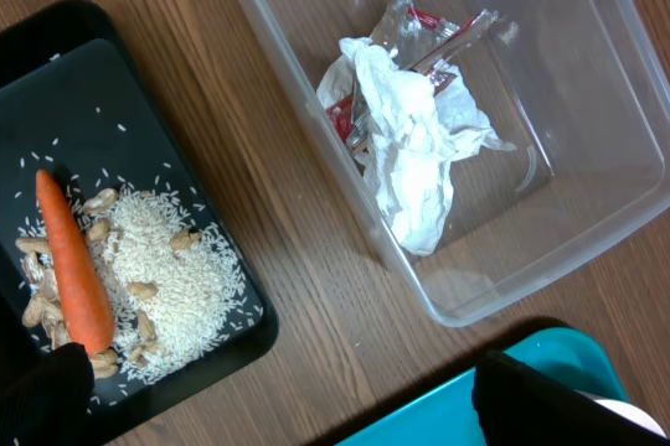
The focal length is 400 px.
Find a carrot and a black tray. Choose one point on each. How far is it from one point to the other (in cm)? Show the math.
Carrot: pixel (82, 295), depth ≈ 28.1 cm
Black tray: pixel (8, 98), depth ≈ 29.2 cm
Offset across the image ≈ 15.5 cm
Depth offset = 29.2 − 28.1 = 1.1 cm
Distance = √(offset across the image² + depth offset²) = √(15.5² + 1.1²) = 15.5 cm
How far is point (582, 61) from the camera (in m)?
0.26
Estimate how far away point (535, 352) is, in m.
0.33
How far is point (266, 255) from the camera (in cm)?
31.6
